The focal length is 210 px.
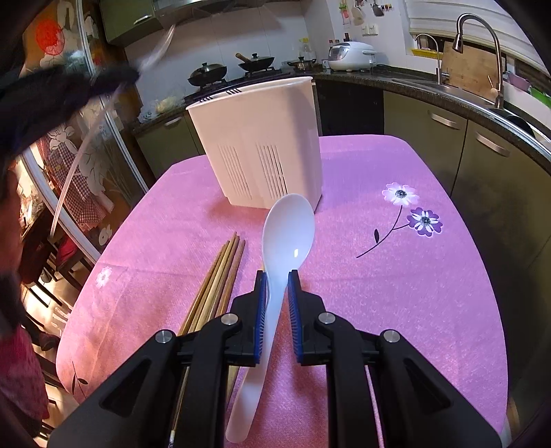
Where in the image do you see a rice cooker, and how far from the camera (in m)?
(351, 55), 0.893 m

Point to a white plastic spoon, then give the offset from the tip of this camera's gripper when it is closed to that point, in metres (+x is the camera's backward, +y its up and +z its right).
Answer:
(287, 234), offset (-0.006, 0.032, 0.008)

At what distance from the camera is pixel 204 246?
10.42 inches

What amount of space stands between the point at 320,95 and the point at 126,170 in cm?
132.0

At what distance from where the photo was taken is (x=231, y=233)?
10.69 inches

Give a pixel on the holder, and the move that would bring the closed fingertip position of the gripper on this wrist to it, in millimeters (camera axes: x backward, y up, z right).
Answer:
[258, 138], offset (-77, 129, -17)

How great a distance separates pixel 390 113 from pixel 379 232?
76.3 centimetres

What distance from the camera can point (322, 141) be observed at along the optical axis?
0.42 m

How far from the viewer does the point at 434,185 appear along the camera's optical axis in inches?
9.92

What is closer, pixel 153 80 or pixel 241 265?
pixel 241 265

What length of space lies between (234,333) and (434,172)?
0.84 metres

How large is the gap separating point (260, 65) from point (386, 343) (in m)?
1.85

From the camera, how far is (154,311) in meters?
0.20

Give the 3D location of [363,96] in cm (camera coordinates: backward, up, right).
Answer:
(-79.1, 61.5, 42.2)

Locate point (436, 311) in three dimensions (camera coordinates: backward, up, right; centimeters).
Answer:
(-13.9, -7.6, 14.7)

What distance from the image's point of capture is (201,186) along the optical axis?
0.38 m

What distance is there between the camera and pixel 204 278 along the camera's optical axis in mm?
227

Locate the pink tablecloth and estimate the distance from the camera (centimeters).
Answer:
[396,310], 15.4 centimeters

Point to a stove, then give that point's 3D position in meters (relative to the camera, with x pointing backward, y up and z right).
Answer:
(234, 81), at (-1.409, 1.184, -0.318)

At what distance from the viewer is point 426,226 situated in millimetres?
206

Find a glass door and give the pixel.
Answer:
[68,172]

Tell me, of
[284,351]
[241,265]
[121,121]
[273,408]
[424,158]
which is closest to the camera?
[273,408]
